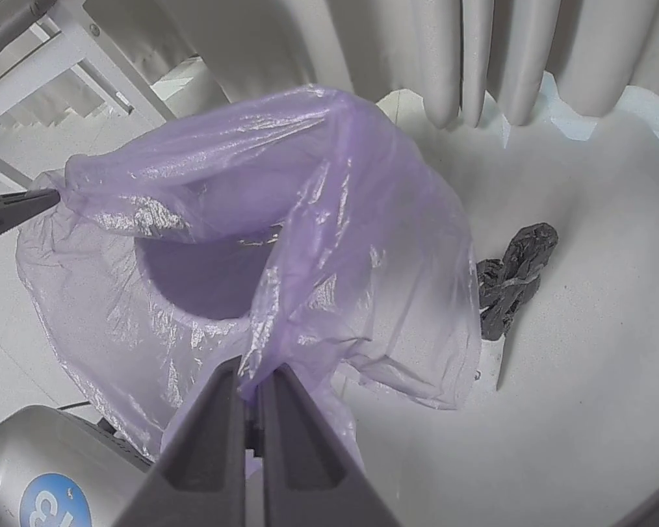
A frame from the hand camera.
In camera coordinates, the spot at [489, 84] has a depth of 47.0 cm.
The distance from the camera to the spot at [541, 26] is 30.9 cm.
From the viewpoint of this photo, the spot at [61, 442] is 25.1 cm away.
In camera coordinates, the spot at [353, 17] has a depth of 37.5 cm.
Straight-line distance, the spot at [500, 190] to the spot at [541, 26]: 23.1 cm.
